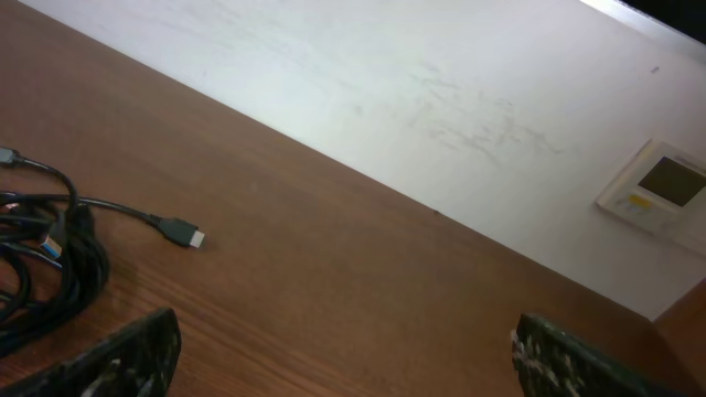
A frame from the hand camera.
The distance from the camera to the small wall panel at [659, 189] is 54 centimetres.
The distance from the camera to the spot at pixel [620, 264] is 62 centimetres.
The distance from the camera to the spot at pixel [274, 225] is 41 centimetres.
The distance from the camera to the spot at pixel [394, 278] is 42 centimetres.
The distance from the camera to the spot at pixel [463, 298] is 45 centimetres.
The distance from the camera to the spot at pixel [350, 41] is 55 centimetres.
